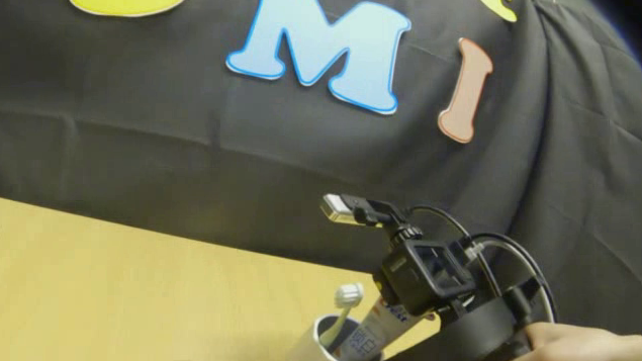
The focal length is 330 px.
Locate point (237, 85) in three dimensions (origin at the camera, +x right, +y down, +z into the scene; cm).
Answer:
(-17.6, -25.3, 70.4)

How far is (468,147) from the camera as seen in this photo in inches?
36.04

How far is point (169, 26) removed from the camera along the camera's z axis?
0.608 m

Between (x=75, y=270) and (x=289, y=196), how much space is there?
535 millimetres

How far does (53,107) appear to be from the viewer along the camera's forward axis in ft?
1.745

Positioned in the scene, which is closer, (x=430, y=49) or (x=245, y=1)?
(x=245, y=1)

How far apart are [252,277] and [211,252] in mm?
100

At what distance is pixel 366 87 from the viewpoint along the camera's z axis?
31.57 inches

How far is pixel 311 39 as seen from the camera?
0.747 metres

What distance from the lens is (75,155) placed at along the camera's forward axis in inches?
22.85

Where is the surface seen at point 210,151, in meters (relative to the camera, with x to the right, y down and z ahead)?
(-0.248, -0.081, 0.712)

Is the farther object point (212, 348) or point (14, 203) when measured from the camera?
point (14, 203)

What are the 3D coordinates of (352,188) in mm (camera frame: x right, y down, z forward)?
(81, 21, 834)

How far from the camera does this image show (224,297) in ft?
1.429

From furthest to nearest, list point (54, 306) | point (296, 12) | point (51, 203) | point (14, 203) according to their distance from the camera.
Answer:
1. point (296, 12)
2. point (51, 203)
3. point (14, 203)
4. point (54, 306)

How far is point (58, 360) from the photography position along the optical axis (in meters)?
0.187

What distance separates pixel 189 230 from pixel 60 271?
0.418m

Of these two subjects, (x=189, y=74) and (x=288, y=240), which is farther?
(x=288, y=240)

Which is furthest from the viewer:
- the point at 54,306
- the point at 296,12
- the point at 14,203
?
the point at 296,12

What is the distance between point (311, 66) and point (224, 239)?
0.537 metres

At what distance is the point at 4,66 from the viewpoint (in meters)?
0.441

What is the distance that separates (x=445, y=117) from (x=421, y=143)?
12.1 cm

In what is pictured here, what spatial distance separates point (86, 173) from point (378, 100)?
0.746 metres
